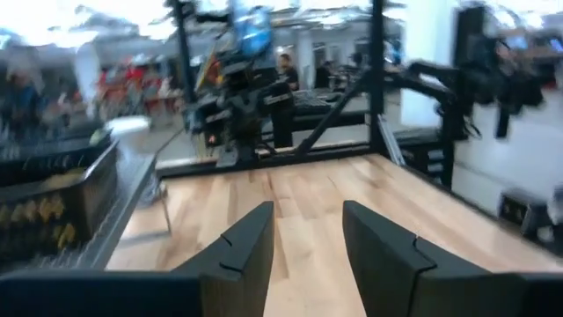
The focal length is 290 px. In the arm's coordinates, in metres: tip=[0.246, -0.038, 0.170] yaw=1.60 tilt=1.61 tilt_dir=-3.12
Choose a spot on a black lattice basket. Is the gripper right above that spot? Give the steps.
Black lattice basket: pixel (54, 211)
Going straight down, the gripper lands: below the picture
Error right in the picture ≈ -0.176 m
Error up in the picture ≈ 0.080 m
Picture right, in the arm's axes = (cos(yaw), sin(yaw)) = (cos(1.60), sin(1.60)) = (-0.029, 1.000)
Picture up, in the arm's axes = (-sin(yaw), cos(yaw)) = (-1.000, -0.029)
Move = error right × picture right + error up × picture up = -0.176 × (-0.029, 1.000) + 0.080 × (-1.000, -0.029) = (-0.075, -0.178) m
Target = tip + move = (0.246, -0.038) + (-0.075, -0.178) = (0.171, -0.216) m
Length of the move = √((-0.075)² + (-0.178)²) = 0.193 m
Lined up (within 0.02 m)? 0.193 ≥ 0.02, so no
